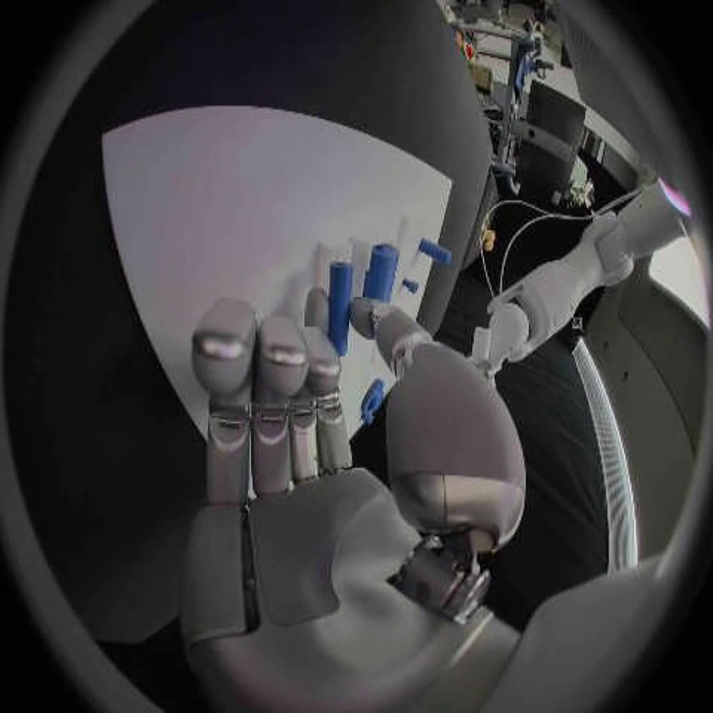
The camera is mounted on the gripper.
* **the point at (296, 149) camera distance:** 8.5 centimetres.
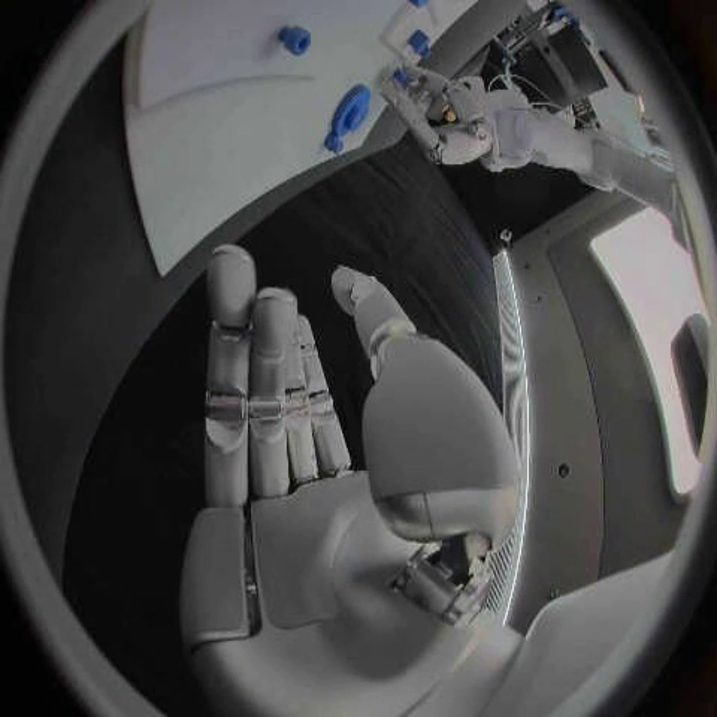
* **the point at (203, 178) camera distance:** 10.1 centimetres.
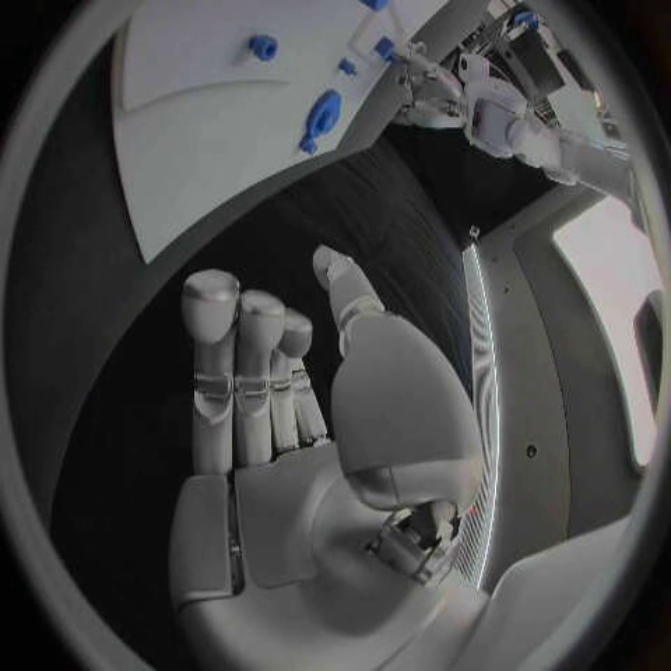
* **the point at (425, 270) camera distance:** 154.5 centimetres.
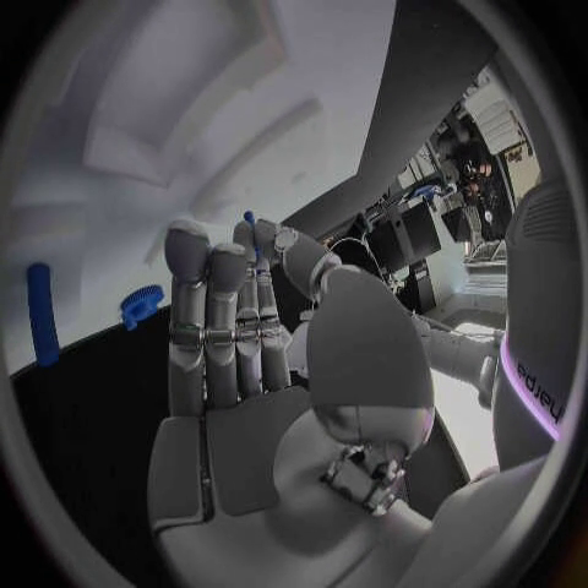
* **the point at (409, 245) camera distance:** 98.7 centimetres.
